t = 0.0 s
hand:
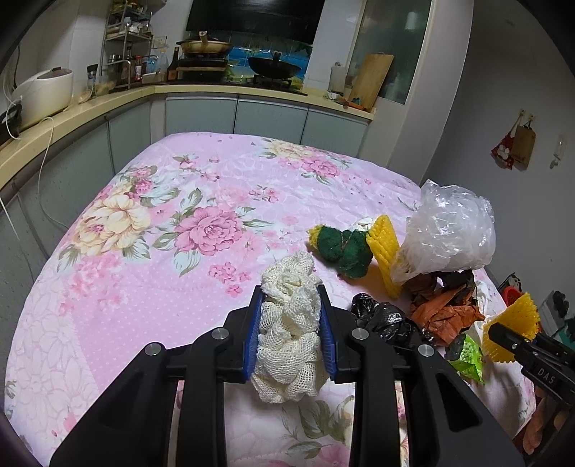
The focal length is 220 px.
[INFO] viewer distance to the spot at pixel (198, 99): 842 mm
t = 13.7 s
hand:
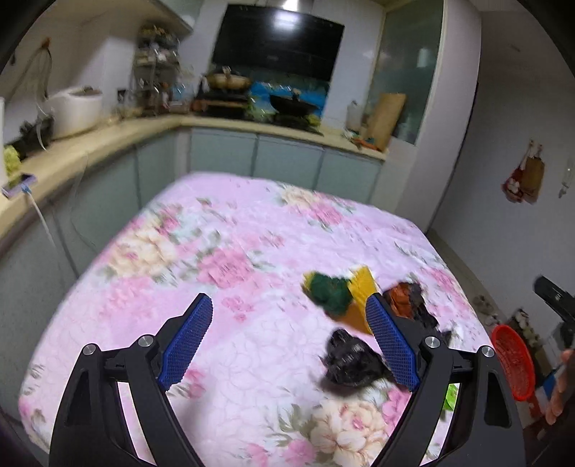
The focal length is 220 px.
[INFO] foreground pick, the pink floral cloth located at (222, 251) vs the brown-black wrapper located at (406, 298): the brown-black wrapper
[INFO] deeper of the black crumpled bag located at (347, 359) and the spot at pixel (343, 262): the spot at pixel (343, 262)
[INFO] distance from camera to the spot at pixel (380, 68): 1187 mm
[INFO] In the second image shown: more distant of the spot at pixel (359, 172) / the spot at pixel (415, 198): the spot at pixel (359, 172)
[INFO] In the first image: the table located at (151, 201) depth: 238 mm
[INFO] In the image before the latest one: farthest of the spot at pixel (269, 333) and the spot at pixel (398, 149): the spot at pixel (398, 149)
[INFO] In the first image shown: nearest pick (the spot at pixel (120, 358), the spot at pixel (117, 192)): the spot at pixel (120, 358)
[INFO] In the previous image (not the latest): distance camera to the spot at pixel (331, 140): 1144 mm
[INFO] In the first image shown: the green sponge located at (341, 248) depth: 210 mm
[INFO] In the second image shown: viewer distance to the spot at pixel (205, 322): 98 mm
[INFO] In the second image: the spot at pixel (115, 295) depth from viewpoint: 198 mm
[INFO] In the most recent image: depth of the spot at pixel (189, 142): 1008 mm
